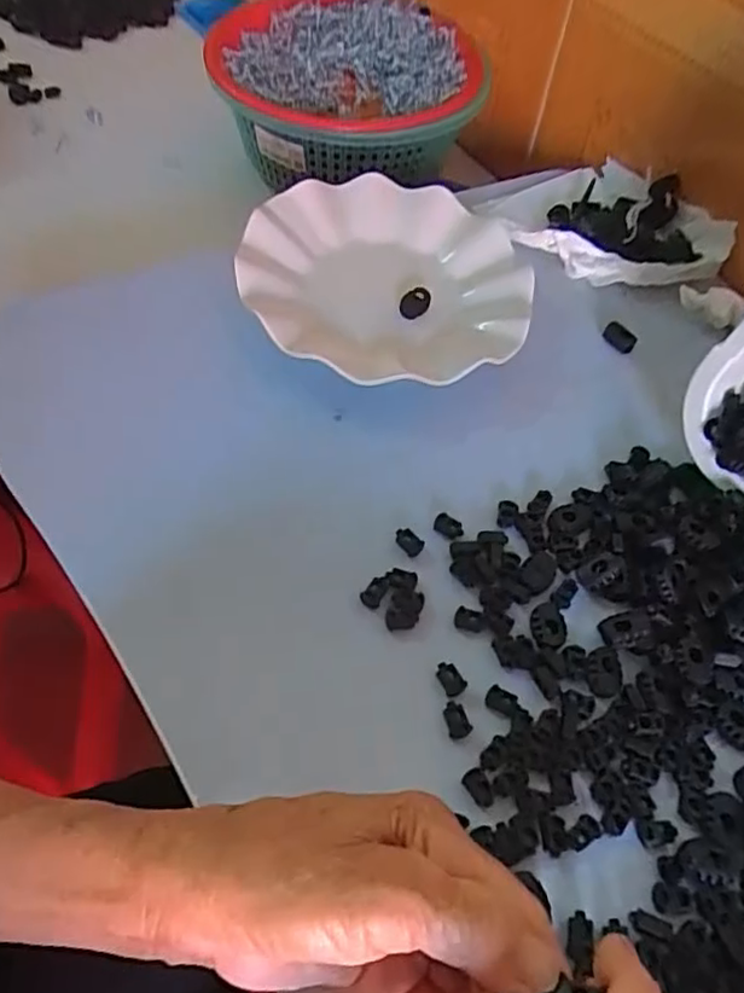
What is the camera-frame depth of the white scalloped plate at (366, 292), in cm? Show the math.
Edge pixels: (234, 275), (535, 277)
Actual size across the view ≈ 19.1 cm
Apparent size = √((535 - 234)² + (277 - 275)²) = 301 px
Focal length ≈ 710 px
Depth = focal length × actual size / apparent size = 710 × 19.1 / 301 = 45.1 cm
